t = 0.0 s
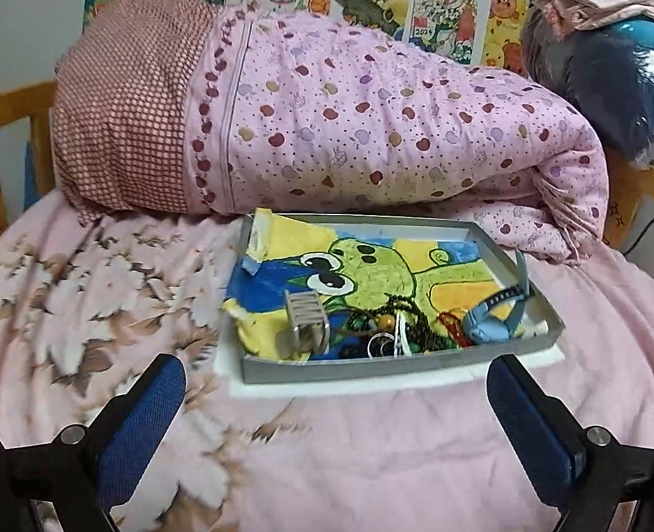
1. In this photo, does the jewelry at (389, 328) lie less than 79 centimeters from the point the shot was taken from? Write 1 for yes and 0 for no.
1
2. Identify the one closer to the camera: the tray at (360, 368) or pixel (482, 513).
Pixel (482, 513)
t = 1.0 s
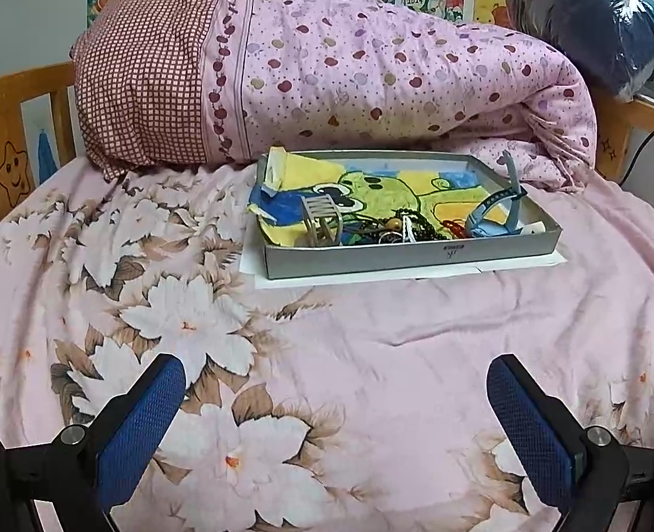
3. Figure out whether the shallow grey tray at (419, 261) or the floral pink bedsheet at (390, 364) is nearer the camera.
The floral pink bedsheet
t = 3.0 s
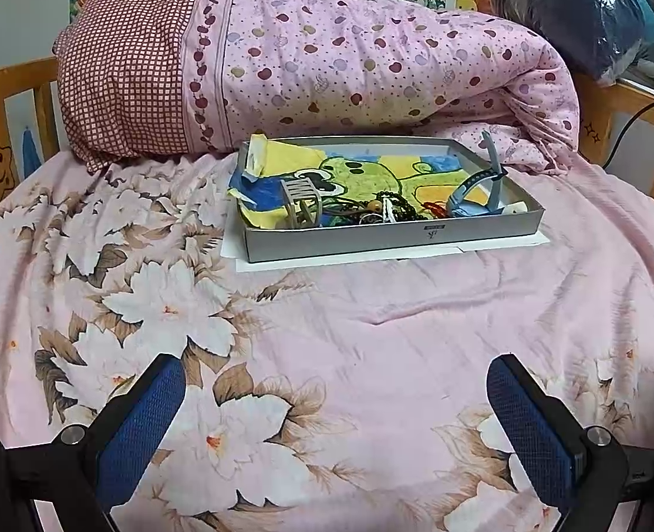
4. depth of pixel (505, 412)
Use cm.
About 9.5 centimeters
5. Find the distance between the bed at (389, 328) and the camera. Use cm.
About 26.4 centimeters
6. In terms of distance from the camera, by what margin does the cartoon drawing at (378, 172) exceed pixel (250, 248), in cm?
About 18.0 centimeters
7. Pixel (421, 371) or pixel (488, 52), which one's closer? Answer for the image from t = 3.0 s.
Pixel (421, 371)
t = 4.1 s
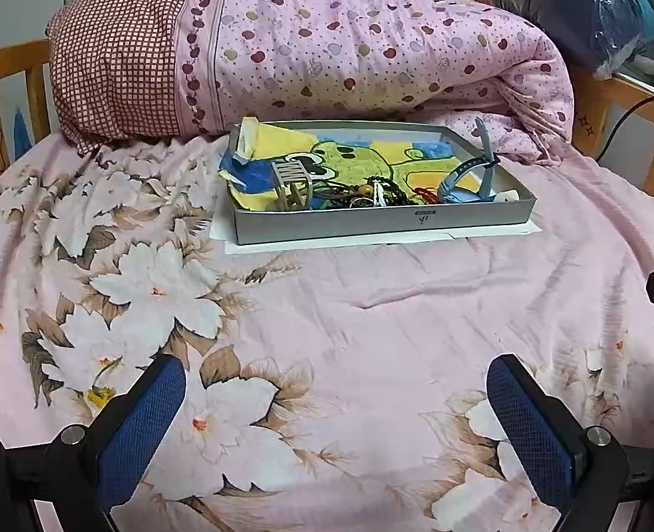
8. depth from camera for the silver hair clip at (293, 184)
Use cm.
About 33.4 centimeters
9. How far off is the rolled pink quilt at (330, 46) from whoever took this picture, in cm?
About 44.0 centimeters
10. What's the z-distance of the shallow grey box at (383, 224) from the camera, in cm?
About 34.3 centimeters
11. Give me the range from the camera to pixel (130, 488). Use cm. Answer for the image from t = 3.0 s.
About 6.6 centimeters
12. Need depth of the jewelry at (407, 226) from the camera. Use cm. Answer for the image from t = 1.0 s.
About 37.0 centimeters
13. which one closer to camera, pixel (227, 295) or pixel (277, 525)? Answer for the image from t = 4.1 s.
Pixel (277, 525)
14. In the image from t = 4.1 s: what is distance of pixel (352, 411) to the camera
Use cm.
About 19.5 centimeters
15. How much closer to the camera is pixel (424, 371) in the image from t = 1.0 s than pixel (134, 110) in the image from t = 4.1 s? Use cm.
20.9 centimeters
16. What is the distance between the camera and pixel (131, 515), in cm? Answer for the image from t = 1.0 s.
About 13.5 centimeters
